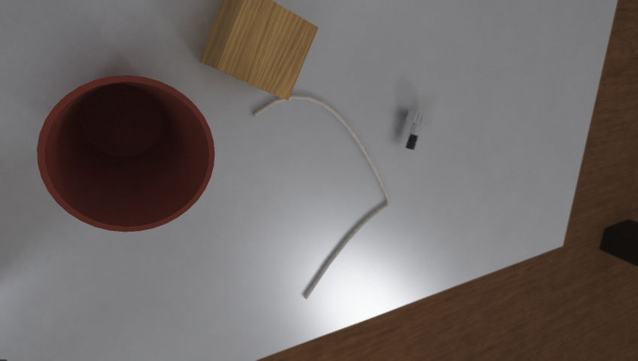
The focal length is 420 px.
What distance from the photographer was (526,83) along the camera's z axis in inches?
18.21

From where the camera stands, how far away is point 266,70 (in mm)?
271

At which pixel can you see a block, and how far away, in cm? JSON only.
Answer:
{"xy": [259, 44], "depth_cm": 26.4}

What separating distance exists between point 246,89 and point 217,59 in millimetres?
61

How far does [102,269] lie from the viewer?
317mm

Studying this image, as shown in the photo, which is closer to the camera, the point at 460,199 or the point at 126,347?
the point at 126,347

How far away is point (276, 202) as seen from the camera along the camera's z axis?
1.203 ft

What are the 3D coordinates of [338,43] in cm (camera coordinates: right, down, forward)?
(1.6, -11.3, 34.5)

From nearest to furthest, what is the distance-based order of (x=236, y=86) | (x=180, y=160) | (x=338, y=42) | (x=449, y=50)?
(x=180, y=160), (x=236, y=86), (x=338, y=42), (x=449, y=50)

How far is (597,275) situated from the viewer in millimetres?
2273

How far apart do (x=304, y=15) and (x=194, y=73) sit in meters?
0.10

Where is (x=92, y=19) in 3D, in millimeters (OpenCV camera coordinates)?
(-143, -101, 264)

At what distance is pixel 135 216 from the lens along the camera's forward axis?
0.748 ft

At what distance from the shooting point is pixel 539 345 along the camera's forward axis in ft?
7.31

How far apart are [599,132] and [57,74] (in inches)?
83.42

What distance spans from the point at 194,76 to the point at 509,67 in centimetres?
32.8

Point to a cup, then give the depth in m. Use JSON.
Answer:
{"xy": [126, 153], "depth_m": 0.294}

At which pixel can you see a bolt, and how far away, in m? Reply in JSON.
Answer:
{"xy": [417, 127], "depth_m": 0.391}

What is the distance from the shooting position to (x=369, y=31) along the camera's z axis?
1.162ft

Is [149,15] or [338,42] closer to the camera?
[149,15]
